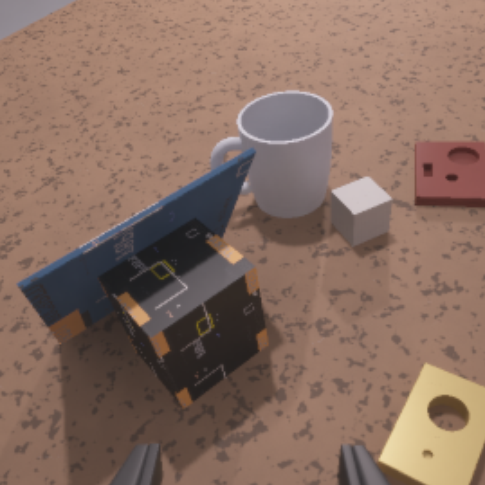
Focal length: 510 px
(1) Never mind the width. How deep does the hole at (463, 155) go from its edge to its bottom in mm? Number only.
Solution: 5
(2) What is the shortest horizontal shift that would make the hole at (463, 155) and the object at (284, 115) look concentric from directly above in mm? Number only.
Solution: 150
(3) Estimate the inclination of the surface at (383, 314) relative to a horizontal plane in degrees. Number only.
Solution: 0
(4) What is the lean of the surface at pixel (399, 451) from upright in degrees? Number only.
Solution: 90
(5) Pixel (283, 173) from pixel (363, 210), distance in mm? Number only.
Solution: 65
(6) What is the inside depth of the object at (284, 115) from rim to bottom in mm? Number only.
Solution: 69
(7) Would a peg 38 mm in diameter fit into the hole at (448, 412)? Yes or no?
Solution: No.
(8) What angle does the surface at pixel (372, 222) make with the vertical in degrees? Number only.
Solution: 0
